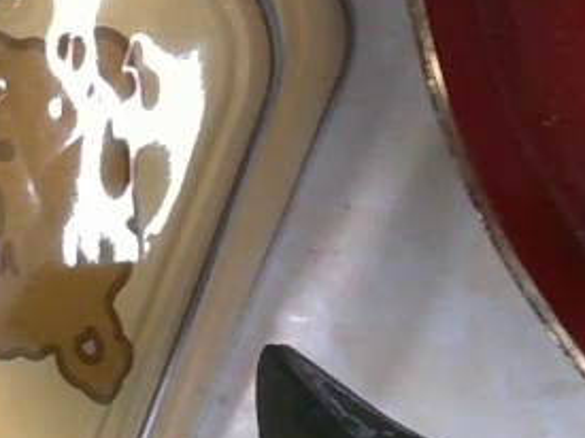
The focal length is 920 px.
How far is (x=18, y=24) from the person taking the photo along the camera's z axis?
144mm

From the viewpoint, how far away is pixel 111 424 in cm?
15.5

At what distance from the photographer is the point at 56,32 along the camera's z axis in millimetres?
142

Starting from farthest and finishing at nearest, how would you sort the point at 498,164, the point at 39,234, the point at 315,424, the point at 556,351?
the point at 556,351 → the point at 498,164 → the point at 39,234 → the point at 315,424

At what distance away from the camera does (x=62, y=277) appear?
15.1 cm

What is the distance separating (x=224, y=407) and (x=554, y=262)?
0.084 metres

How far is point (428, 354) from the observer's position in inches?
8.29

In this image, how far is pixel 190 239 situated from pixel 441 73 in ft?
0.190

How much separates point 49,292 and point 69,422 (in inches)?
0.93

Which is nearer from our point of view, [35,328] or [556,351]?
[35,328]

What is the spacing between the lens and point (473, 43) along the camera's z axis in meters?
0.185

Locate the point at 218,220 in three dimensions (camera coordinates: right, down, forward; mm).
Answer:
(-12, 0, 147)

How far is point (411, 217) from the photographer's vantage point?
0.675ft

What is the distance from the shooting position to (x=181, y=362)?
15.8 centimetres

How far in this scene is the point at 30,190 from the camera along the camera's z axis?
14.9 cm

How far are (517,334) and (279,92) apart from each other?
0.090 m

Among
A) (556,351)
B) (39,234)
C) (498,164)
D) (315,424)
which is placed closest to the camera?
(315,424)

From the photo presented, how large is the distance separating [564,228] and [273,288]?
62 mm

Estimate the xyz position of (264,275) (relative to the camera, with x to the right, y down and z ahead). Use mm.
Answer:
(-7, 13, 215)

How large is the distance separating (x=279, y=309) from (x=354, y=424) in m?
0.106

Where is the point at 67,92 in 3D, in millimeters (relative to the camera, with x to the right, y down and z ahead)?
(-36, -20, 144)

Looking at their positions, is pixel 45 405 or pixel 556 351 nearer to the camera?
pixel 45 405

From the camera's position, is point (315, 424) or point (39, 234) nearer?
point (315, 424)
